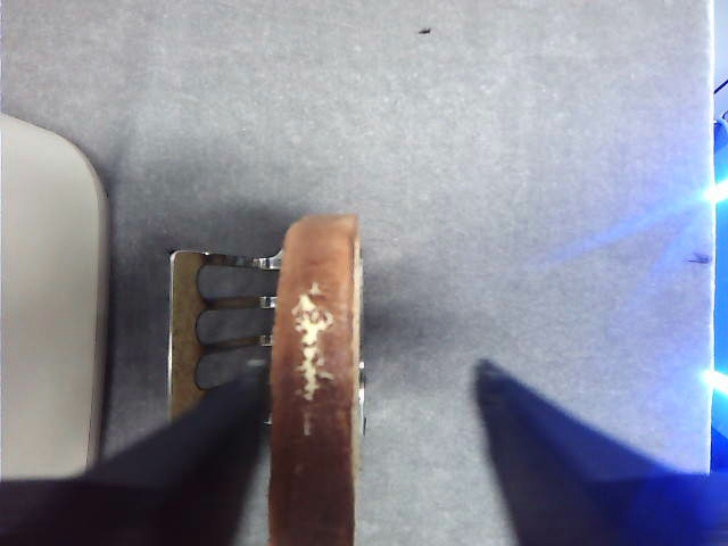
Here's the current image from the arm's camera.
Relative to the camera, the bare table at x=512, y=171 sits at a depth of 9.5 inches.
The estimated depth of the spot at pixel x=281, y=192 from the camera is 10.2 inches.
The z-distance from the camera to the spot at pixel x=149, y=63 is 10.7 inches.
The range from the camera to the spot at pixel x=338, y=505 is 4.0 inches.
